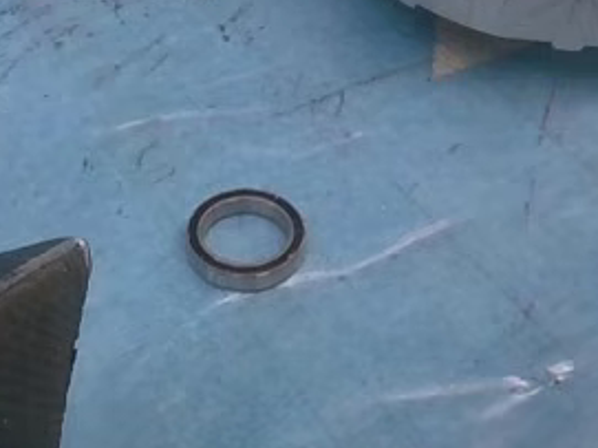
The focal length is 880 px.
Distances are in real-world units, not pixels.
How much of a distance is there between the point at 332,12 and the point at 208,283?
84 mm

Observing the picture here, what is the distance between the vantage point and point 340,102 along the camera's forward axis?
0.591ft

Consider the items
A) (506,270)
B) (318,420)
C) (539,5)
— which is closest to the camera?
(318,420)

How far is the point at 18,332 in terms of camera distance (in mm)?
83

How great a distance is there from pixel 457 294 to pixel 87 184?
7.0cm

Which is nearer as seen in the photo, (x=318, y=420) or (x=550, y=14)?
(x=318, y=420)

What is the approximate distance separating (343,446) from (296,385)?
0.041 feet

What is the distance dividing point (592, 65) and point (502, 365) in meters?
0.086

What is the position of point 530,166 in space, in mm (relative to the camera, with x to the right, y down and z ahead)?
(45, -11, 169)

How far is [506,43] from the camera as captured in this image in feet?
0.643

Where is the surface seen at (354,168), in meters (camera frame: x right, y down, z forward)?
(0.011, -0.010, 0.167)

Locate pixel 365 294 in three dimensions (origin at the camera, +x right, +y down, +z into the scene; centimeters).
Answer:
(1.1, 1.2, 14.6)

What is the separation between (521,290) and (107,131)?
0.277 ft

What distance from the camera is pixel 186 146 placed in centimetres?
17.0

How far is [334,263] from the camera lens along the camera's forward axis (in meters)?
0.150

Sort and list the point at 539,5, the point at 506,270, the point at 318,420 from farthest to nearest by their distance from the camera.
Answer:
the point at 539,5
the point at 506,270
the point at 318,420

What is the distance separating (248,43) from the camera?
0.193 meters

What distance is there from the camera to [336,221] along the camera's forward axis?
0.157 m

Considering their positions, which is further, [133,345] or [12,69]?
[12,69]

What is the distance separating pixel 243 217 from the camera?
157 millimetres

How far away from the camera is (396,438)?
12.7 centimetres

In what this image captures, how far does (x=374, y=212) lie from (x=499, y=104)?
0.042m
